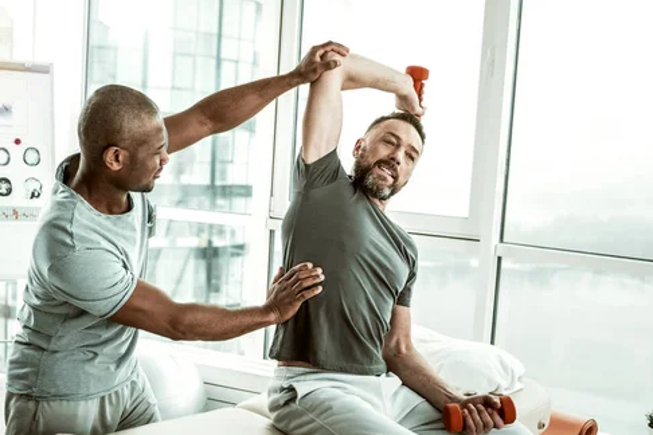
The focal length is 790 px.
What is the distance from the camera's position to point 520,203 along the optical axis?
3.06m

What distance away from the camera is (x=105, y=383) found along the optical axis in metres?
1.83

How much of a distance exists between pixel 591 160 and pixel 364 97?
3.12 ft

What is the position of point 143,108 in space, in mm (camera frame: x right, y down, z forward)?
(-410, -245, 1765)

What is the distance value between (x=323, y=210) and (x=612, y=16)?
57.5 inches

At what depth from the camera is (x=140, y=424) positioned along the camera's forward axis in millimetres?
1994

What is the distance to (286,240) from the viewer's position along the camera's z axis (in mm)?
2116

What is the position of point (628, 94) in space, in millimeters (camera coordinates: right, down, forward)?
(1066, -434, 2838)

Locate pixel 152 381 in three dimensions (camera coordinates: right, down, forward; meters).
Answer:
(-0.66, 0.63, 2.99)

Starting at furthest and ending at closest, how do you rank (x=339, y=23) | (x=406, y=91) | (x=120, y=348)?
(x=339, y=23)
(x=406, y=91)
(x=120, y=348)

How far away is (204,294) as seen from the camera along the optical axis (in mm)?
3791

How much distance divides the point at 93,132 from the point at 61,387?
577 millimetres

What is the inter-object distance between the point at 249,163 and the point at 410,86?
55.9 inches

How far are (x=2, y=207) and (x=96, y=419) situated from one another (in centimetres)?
164

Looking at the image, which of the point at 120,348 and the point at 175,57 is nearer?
the point at 120,348

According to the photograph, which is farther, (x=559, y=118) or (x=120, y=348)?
(x=559, y=118)

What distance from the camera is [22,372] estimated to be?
5.83ft

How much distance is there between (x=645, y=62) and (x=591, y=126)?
0.92ft

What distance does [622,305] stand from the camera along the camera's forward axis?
9.35ft

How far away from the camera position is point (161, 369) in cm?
307

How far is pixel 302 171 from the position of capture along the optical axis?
2110 millimetres

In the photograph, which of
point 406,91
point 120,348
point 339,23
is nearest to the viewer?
point 120,348

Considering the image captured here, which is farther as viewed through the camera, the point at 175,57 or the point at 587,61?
the point at 175,57
